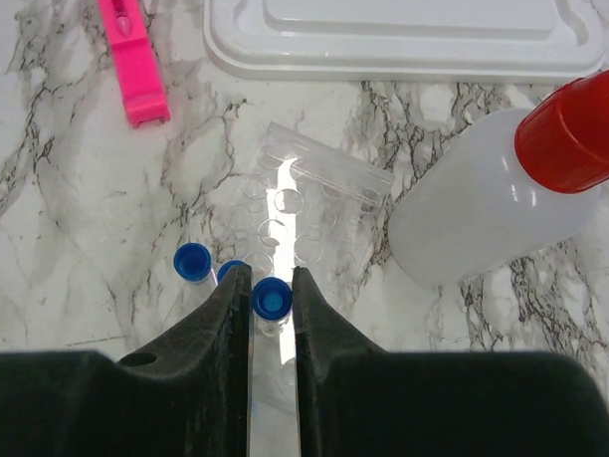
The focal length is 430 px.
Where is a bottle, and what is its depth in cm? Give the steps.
Location: (502, 200)
Edge pixels: (521, 109), (576, 232)
Apparent span = √((576 - 521)² + (232 - 109)²) = 135 px
Physical span ≈ 5.2 cm
Distance from the camera = focal length · physical span / apparent span = 430 · 5.2 / 135 = 16.6 cm
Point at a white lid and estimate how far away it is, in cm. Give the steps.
Location: (458, 29)
Edge pixels: (204, 31), (601, 31)
Apparent span = 601 - 204 = 397 px
Physical span ≈ 28.5 cm
Distance from the camera = focal length · physical span / apparent span = 430 · 28.5 / 397 = 30.9 cm
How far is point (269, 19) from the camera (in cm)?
28.5
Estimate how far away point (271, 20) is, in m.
0.285
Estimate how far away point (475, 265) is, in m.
0.207
